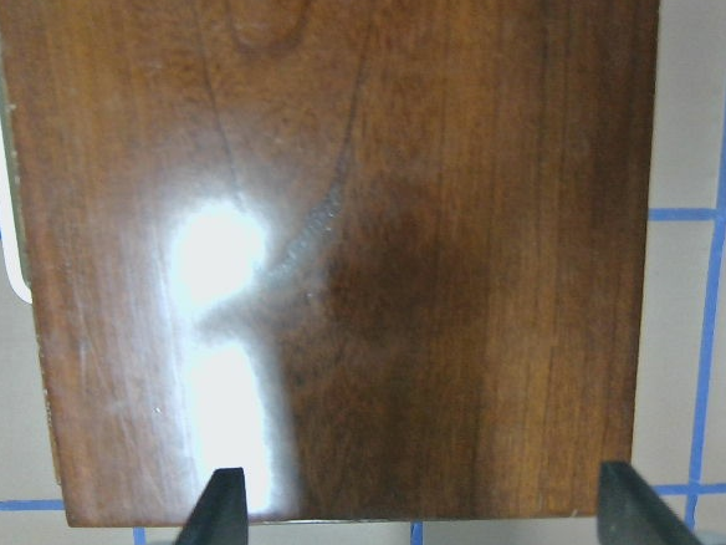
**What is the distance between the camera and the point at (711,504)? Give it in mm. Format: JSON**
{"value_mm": 502}

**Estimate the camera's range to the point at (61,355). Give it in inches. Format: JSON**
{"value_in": 9.8}

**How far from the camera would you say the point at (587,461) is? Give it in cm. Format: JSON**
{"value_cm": 26.0}

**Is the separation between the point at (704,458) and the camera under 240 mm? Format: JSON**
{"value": false}

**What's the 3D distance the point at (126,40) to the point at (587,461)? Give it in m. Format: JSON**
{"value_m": 0.263}

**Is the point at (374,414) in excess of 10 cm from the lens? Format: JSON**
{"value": true}

